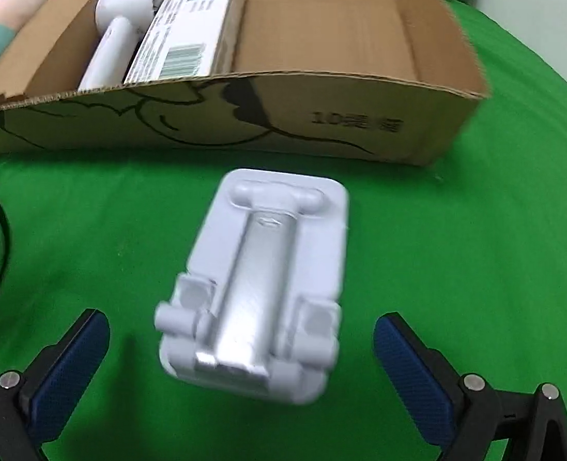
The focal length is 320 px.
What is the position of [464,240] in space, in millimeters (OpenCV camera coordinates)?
(103, 6, 158)

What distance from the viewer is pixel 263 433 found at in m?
0.11

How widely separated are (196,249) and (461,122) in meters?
0.13

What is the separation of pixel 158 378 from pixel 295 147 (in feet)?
0.43

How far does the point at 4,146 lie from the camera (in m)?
0.17

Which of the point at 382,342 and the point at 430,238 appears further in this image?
the point at 430,238

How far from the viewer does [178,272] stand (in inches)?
5.59

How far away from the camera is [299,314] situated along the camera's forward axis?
0.12 meters

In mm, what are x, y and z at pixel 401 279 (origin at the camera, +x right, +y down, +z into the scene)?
(57, 24, 145)

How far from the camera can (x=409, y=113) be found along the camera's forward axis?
0.402 feet

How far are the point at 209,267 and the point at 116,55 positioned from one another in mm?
177

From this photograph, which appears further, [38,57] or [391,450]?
[38,57]

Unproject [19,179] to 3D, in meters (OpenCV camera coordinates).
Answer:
(-0.192, -0.036, 0.171)

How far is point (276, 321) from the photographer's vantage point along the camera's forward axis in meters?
0.11

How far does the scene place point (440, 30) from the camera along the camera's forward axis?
153mm

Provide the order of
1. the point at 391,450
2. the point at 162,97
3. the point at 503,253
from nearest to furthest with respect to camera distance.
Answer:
the point at 391,450
the point at 162,97
the point at 503,253

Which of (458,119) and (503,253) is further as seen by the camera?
(503,253)

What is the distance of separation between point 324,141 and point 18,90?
195mm

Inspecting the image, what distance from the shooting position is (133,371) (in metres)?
0.12

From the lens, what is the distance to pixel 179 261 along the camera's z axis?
14.5cm

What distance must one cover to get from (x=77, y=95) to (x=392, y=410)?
0.21 metres

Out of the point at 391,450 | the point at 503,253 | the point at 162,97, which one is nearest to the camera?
the point at 391,450

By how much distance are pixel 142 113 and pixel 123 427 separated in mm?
149
